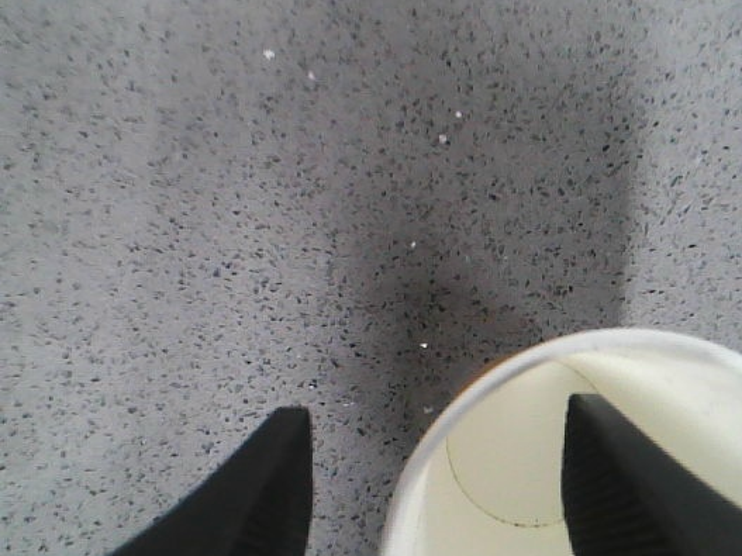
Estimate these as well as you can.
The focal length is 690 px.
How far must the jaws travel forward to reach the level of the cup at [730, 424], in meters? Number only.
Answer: 0.021
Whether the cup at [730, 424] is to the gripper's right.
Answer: yep
